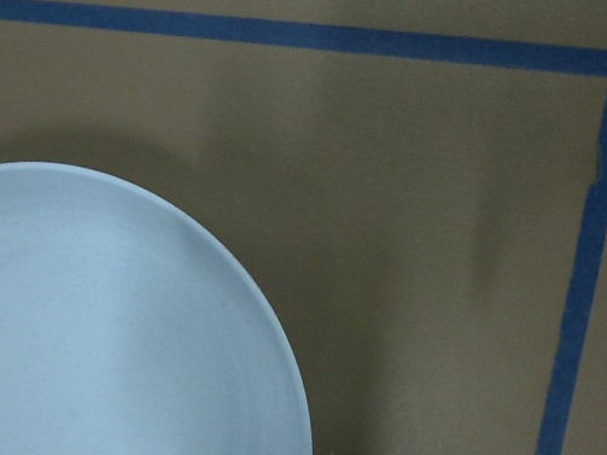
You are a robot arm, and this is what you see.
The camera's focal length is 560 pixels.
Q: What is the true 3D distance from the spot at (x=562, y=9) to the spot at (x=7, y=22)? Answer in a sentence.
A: I'd say 22.9 cm.
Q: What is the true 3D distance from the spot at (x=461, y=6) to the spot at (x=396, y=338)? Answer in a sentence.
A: I'd say 13.5 cm.
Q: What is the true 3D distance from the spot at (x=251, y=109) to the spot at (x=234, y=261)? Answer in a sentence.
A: I'd say 6.6 cm.
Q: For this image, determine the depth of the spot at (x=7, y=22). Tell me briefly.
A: 24.2 cm from the camera.
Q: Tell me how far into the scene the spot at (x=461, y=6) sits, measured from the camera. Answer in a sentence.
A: Its depth is about 22.0 cm.
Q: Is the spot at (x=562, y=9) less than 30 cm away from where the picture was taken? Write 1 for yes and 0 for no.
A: 1
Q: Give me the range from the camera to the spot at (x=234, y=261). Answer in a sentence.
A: It's 21.2 cm away.
